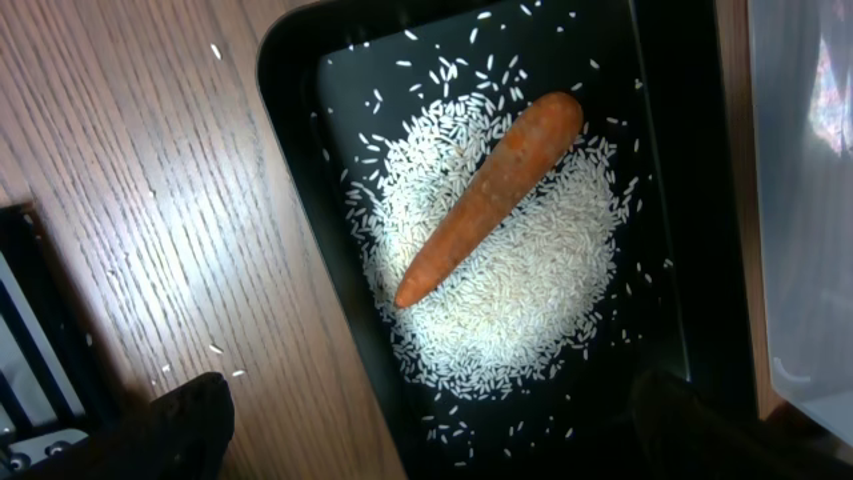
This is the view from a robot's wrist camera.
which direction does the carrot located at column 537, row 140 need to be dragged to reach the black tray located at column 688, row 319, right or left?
right
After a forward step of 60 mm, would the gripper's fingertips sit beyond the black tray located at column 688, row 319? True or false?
false
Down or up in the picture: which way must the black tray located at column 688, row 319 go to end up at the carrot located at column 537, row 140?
up
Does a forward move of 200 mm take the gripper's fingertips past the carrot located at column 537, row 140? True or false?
true
